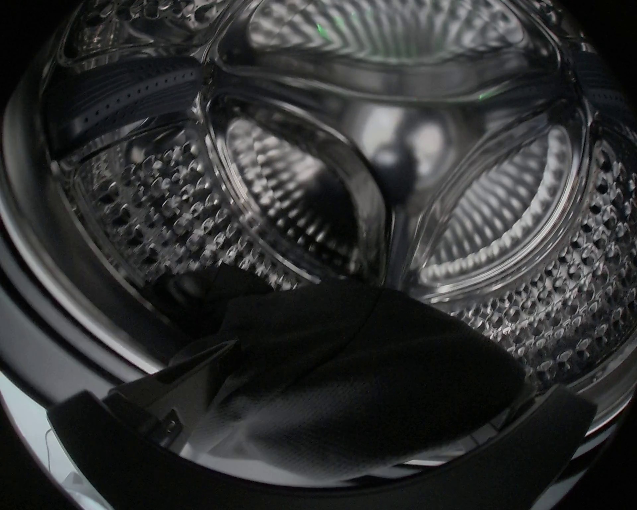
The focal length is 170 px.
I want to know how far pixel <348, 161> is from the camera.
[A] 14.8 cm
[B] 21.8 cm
[A] 14.8 cm
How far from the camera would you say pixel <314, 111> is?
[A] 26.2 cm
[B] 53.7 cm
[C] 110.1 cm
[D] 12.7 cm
[D] 12.7 cm
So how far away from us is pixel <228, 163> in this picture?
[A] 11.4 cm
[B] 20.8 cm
[B] 20.8 cm
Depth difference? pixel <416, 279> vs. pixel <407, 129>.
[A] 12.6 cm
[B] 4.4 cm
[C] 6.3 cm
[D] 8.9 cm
[A] 12.6 cm
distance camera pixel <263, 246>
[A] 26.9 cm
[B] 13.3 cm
[A] 26.9 cm
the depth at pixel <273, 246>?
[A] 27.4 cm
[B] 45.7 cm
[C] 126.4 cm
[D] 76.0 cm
[A] 27.4 cm
